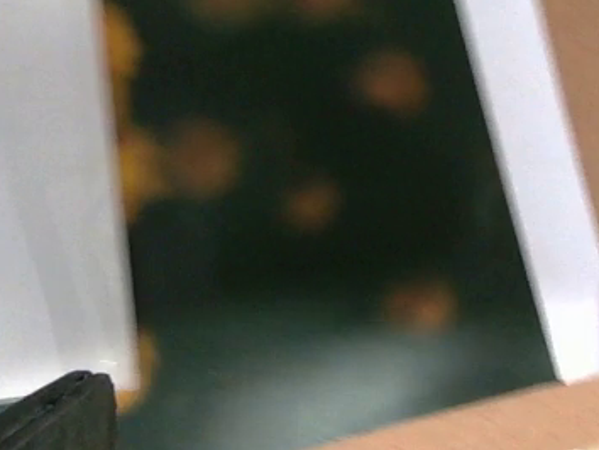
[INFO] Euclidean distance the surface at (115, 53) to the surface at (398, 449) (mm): 109
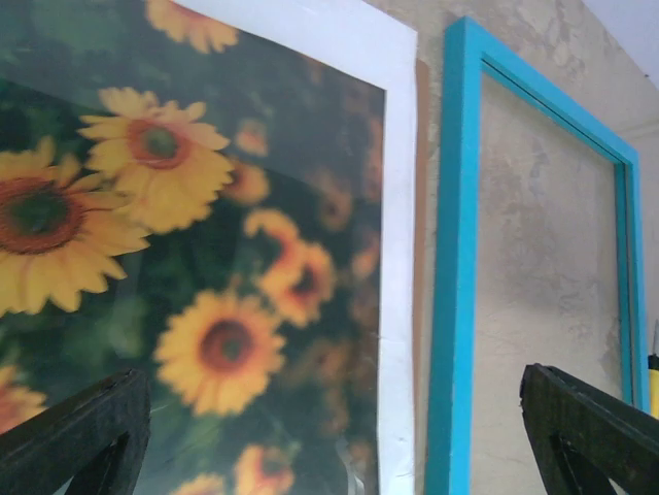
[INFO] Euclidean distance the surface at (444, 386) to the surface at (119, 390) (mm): 214
